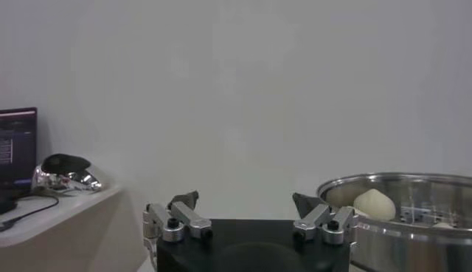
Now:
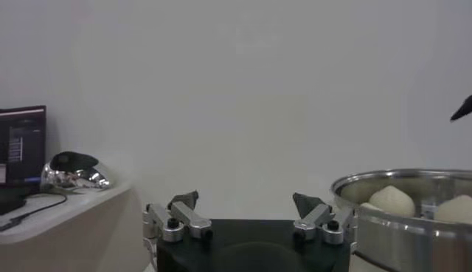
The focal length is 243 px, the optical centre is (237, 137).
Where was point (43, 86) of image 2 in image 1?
[34, 88]
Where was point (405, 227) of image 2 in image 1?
[384, 230]
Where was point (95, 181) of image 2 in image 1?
[87, 183]
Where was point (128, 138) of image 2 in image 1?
[121, 141]
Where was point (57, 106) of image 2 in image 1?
[49, 107]
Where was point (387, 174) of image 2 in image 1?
[370, 177]
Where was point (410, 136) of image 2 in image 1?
[394, 141]
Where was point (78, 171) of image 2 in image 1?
[70, 174]
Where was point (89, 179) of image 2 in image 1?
[81, 181]
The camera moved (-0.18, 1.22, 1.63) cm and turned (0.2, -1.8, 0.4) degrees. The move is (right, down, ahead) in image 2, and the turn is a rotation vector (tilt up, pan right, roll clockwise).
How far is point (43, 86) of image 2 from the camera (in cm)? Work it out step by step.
In image 1: (34, 88)
Lens distortion: small
With the camera's turn undone = (34, 88) rotated by (-0.2, 1.8, -0.4) degrees = (46, 91)
Parallax in y = 91 - 86 = 5 px, too small to triangulate
Depth ≈ 74.0 cm
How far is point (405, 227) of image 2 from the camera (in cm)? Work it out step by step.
In image 1: (384, 230)
Lens distortion: small
With the camera's turn undone = (384, 230) rotated by (-0.2, 1.8, -0.4) degrees = (396, 232)
Parallax in x = 396 - 405 = -9 px, too small to triangulate
Depth ≈ 27.8 cm
